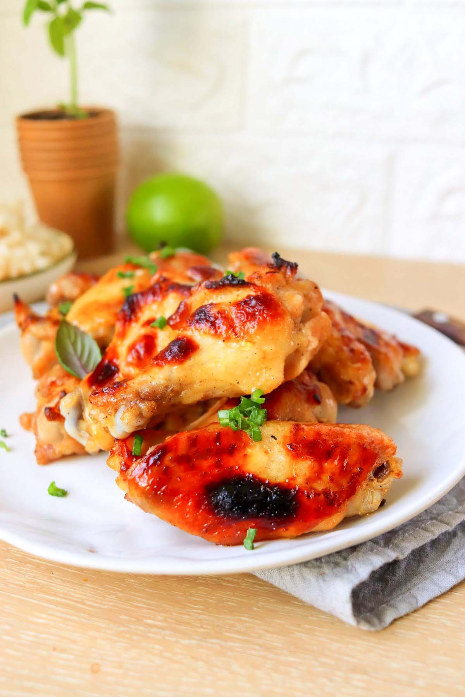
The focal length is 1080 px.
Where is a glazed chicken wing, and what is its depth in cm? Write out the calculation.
Position in the image: (259, 477)
Edge pixels: (118, 484), (401, 473)
Span in pixels = sqrt((401 - 118)**2 + (484 - 473)**2) = 283 px
True span ~ 9.9 cm
Depth = focal length * true span / span in pixels = 1080 * 9.9 / 283 = 37.8 cm
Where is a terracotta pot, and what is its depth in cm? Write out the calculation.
Position in the image: (73, 174)
Edge pixels: (55, 111), (95, 255)
Span in pixels = sqrt((95 - 55)**2 + (255 - 111)**2) = 149 px
True span ~ 10.0 cm
Depth = focal length * true span / span in pixels = 1080 * 10.0 / 149 = 72.5 cm
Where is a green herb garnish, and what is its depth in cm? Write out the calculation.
Position in the image: (76, 350)
Edge pixels: (60, 322), (89, 372)
Span in pixels = sqrt((89 - 60)**2 + (372 - 322)**2) = 58 px
True span ~ 2.5 cm
Depth = focal length * true span / span in pixels = 1080 * 2.5 / 58 = 46.6 cm
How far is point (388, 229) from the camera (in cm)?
75.2
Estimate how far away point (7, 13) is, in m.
0.780
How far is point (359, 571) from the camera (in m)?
0.377
